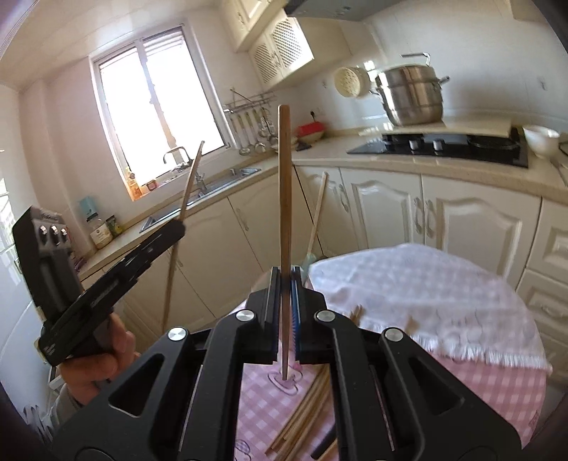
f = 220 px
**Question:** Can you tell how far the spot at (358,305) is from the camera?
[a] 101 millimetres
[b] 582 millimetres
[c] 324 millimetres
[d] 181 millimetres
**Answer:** c

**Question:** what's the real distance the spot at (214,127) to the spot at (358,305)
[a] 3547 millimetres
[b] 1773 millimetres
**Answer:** b

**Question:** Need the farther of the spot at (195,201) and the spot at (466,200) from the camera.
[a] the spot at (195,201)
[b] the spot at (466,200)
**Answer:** a

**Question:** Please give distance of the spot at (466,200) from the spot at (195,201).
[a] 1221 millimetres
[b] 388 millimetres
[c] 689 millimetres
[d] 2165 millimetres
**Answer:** a

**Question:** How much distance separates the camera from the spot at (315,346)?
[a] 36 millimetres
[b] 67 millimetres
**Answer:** b

